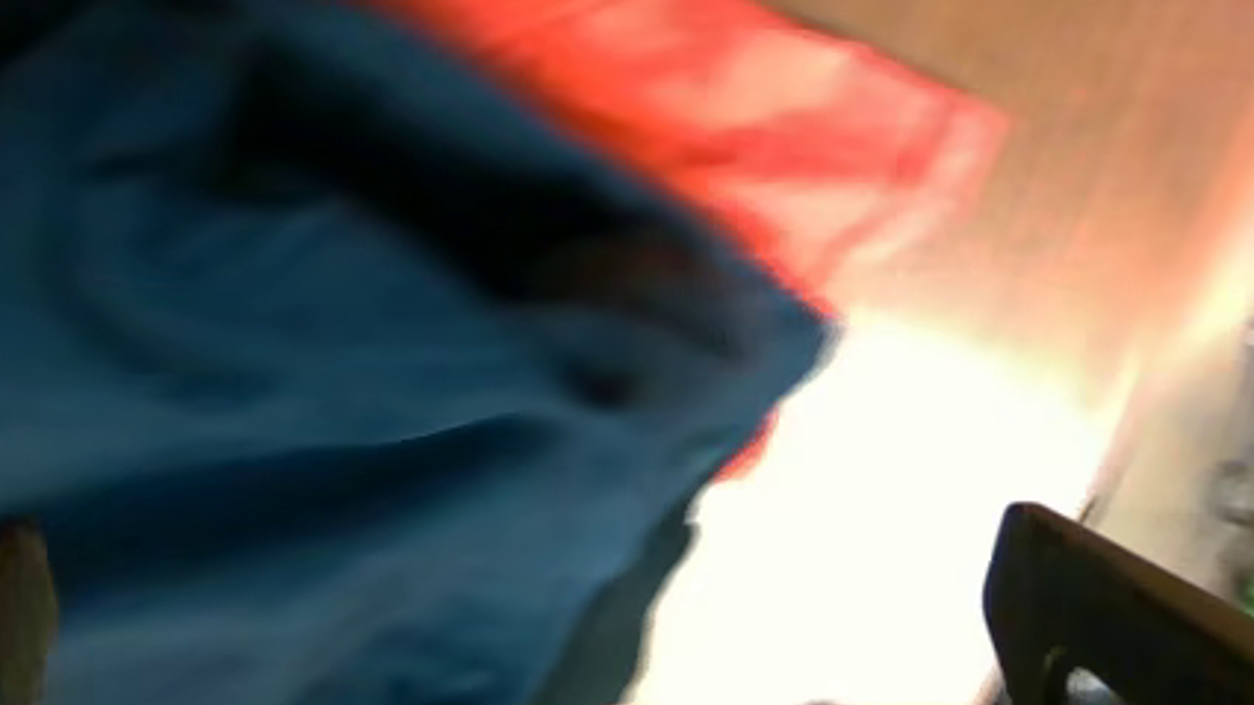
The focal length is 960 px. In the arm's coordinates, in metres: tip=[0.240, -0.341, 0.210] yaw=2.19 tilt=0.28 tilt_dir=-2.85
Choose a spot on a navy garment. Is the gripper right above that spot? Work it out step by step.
Navy garment: pixel (78, 243)
Going straight down, the gripper lands at: (451, 245)
Offset right in the picture ≈ -0.089 m
Offset up in the picture ≈ 0.012 m
Picture right, in the arm's axes = (cos(yaw), sin(yaw)) = (cos(2.19), sin(2.19)) = (-0.580, 0.814)
Picture up, in the arm's axes = (-sin(yaw), cos(yaw)) = (-0.814, -0.580)
Move = offset right · picture right + offset up · picture up = -0.089 · (-0.580, 0.814) + 0.012 · (-0.814, -0.580) = (0.042, -0.079) m
Goal = tip + move = (0.240, -0.341) + (0.042, -0.079) = (0.282, -0.420) m
Distance to move = √(0.042² + (-0.079)²) = 0.089 m
Lined up (within 0.02 m)? 0.089 ≥ 0.02, so no
